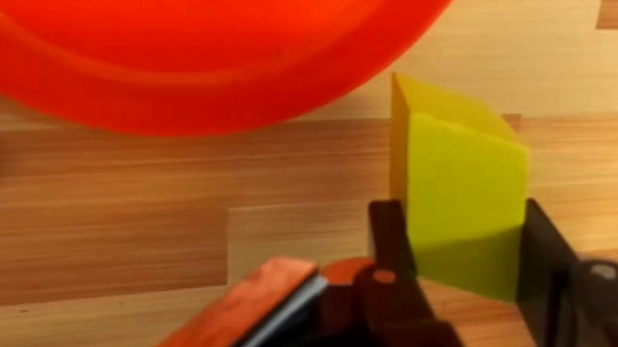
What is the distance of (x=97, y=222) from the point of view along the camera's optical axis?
0.219 m

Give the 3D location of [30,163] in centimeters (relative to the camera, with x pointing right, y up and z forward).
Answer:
(-8.3, 0.3, 20.7)

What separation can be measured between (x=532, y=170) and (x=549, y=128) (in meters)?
0.017

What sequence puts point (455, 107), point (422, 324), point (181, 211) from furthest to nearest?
point (181, 211) → point (455, 107) → point (422, 324)

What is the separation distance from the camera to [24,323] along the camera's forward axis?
228 mm

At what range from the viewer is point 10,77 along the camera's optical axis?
184mm

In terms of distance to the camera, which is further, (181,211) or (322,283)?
(181,211)

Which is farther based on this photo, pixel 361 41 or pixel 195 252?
pixel 195 252

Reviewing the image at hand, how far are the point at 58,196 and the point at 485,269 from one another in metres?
0.132

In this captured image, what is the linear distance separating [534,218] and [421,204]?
2.8 centimetres

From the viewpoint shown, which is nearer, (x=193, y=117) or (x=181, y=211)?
(x=193, y=117)

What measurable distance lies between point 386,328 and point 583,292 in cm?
4.3

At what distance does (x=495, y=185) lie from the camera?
150 millimetres

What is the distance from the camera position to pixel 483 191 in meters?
0.151

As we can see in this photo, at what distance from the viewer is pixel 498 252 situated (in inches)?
6.08

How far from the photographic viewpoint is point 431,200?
0.151 meters

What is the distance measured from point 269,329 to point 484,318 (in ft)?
0.593

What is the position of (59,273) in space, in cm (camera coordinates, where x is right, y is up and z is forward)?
(-8.0, -3.2, 22.4)

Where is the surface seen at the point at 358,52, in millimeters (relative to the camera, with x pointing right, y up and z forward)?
(15, 37, 205)

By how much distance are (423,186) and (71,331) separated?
0.143 metres

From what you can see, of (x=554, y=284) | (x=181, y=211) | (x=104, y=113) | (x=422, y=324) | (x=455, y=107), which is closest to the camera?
(x=422, y=324)

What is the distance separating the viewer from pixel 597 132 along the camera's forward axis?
0.244 metres

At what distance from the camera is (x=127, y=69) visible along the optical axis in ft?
0.654
